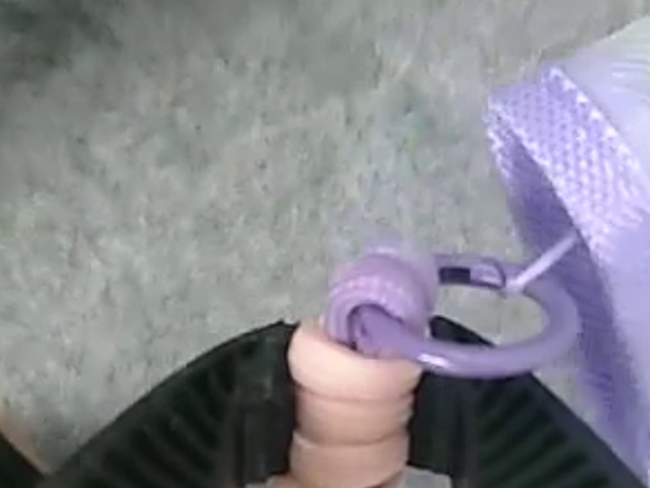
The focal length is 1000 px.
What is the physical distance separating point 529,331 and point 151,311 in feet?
0.31

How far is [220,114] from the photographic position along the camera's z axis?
0.783 feet

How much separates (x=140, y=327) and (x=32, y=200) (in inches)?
1.57

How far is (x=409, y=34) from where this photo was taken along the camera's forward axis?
23.0 centimetres

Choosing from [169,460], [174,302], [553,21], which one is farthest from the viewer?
[174,302]

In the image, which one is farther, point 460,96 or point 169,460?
point 460,96

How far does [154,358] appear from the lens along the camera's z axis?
10.07 inches

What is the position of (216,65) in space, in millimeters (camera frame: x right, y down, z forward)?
(-25, -42, 235)

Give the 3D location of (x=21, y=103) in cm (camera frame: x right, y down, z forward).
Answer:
(-7.1, -3.3, 24.1)

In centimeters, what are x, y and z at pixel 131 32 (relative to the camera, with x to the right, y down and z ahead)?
(-4.4, -4.9, 23.5)

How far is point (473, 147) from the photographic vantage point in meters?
0.23

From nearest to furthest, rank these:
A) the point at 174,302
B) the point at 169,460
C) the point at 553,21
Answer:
the point at 169,460
the point at 553,21
the point at 174,302

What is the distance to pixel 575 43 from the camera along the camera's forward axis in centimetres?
22.7

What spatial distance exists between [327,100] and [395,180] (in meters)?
0.03

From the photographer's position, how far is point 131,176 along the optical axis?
0.801 feet

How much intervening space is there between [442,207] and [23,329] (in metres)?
0.11

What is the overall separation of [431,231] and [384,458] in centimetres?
13.3

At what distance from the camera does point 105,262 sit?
0.25m

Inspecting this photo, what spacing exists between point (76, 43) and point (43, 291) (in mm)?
61

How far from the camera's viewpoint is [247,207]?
244 mm

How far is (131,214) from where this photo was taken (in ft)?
0.81
